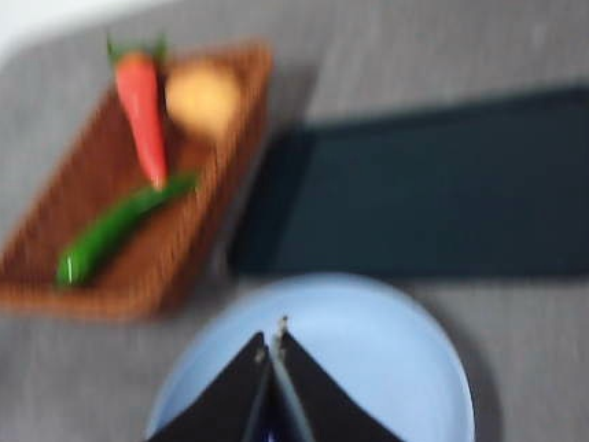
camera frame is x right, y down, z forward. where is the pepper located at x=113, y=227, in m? (-0.132, -0.001, 0.517)
